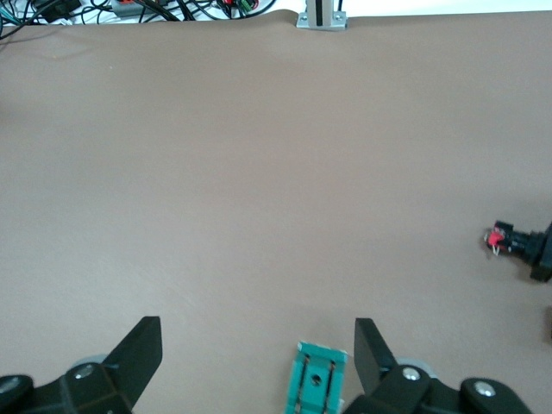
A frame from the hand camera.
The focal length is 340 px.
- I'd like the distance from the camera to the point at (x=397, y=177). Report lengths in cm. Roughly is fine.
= 40
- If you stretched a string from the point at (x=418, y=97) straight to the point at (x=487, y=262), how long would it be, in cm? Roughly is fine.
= 24
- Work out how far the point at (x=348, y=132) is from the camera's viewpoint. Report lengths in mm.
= 446
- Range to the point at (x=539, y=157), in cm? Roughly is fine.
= 39
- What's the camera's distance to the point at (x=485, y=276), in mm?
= 334
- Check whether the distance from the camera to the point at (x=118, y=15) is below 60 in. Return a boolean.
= true
